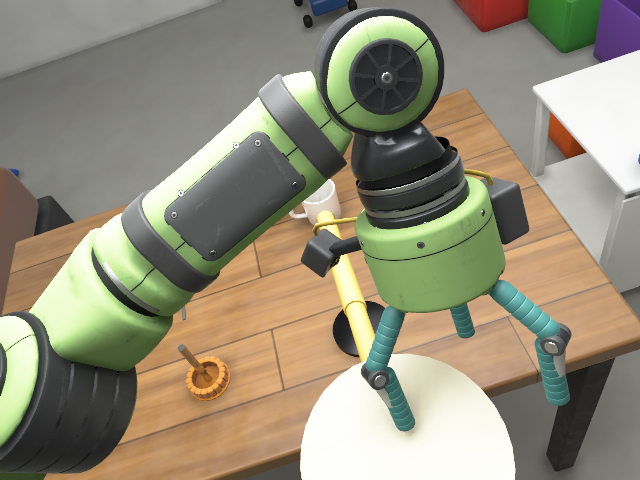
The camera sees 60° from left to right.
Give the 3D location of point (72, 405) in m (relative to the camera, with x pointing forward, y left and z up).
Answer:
(0.309, 0.139, -0.093)

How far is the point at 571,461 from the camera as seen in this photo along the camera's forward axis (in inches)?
59.11

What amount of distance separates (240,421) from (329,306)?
285mm

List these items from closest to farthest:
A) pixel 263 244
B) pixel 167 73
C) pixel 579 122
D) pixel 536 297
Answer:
pixel 536 297 < pixel 263 244 < pixel 579 122 < pixel 167 73

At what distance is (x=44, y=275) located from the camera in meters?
1.392

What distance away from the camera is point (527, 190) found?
120.4cm

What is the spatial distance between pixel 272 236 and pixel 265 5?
288.1cm

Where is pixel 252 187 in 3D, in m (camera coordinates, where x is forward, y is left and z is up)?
(0.298, 0.037, 0.029)

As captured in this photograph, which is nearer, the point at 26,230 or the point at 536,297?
the point at 536,297

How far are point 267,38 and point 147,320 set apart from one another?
3364 mm

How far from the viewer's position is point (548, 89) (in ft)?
5.527

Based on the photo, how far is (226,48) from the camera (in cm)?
345.7

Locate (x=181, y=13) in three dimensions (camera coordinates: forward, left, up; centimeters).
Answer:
(388.1, 98.0, 160.2)

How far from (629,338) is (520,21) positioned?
2.435 metres

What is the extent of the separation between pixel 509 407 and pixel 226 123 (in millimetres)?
2024

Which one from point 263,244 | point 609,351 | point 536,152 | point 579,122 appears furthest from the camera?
point 536,152

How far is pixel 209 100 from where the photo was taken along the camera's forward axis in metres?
3.134

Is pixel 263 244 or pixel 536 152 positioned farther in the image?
pixel 536 152

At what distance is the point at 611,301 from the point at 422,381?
2.494 feet

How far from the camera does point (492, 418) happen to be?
1.228 ft

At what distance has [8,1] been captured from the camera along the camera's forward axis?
11.727ft

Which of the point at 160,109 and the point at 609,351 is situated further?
the point at 160,109

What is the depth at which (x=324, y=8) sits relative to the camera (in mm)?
3237
